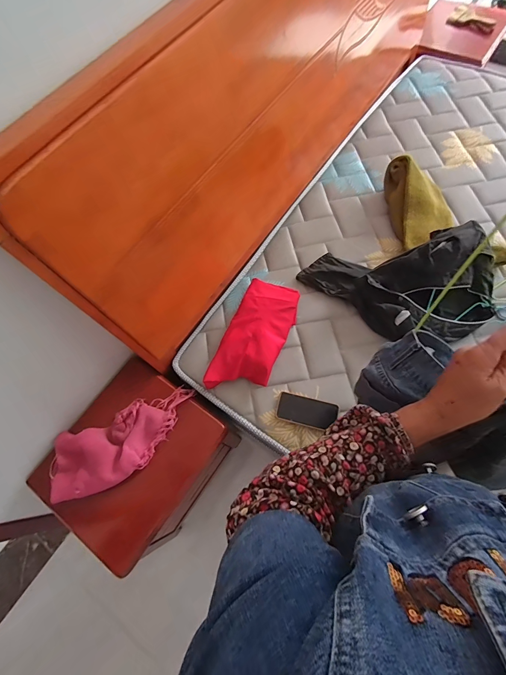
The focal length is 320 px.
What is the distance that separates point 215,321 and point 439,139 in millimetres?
1096

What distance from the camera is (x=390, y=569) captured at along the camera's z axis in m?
0.159

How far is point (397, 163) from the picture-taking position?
104.2 cm

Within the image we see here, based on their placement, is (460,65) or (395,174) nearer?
(395,174)

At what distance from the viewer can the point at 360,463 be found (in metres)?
0.331

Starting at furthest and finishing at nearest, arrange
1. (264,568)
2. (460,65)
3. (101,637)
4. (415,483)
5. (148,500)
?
1. (460,65)
2. (101,637)
3. (148,500)
4. (415,483)
5. (264,568)

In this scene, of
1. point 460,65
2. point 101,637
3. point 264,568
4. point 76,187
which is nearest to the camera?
point 264,568

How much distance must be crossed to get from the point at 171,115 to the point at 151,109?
4.4cm

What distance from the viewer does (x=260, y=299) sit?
3.111 feet

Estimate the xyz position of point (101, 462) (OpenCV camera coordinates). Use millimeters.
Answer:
(-389, 320, 818)

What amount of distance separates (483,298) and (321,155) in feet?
2.436

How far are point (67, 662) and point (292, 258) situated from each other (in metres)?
1.591

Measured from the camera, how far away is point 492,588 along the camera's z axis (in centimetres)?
13.2

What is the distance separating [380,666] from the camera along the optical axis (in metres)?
0.109

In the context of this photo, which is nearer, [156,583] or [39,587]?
[39,587]

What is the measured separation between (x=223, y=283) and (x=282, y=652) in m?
0.904

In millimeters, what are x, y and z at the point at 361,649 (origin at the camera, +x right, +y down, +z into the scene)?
(39, 111, 113)

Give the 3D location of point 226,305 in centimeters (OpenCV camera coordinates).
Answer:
(-8.4, -10.2, 100.6)

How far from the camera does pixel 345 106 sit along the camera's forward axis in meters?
1.269

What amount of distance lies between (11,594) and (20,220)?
1323mm

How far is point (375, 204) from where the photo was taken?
3.604 feet

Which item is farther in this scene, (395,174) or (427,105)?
(427,105)

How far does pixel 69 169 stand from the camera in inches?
19.81
